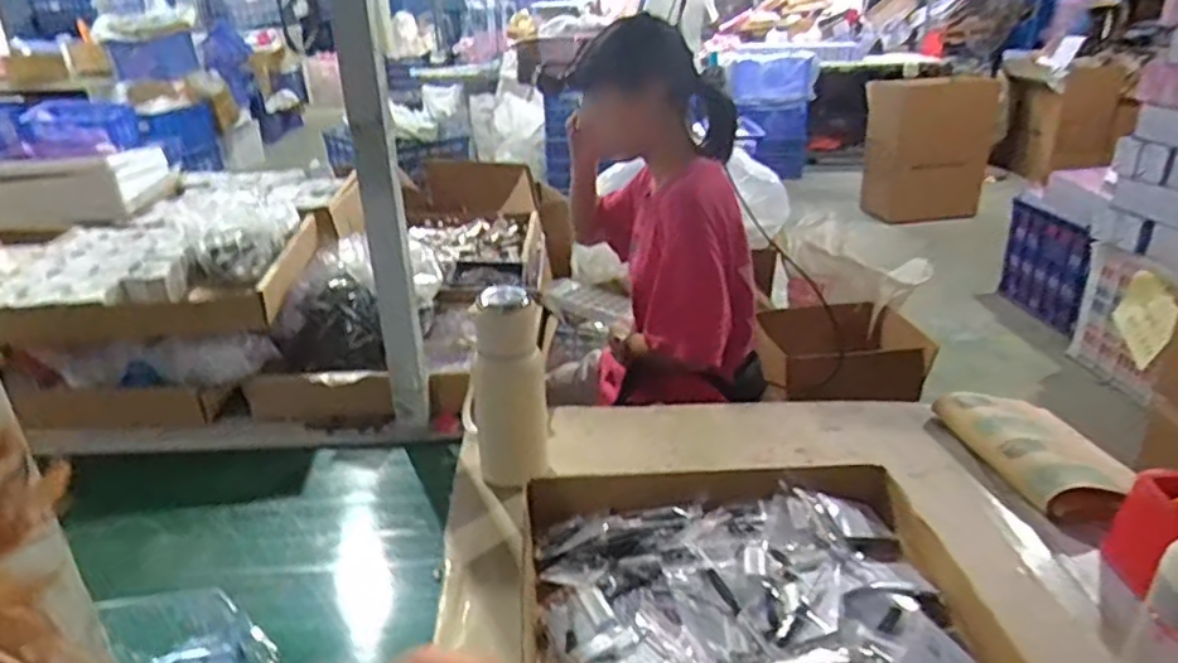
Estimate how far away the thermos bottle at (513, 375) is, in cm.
87.3
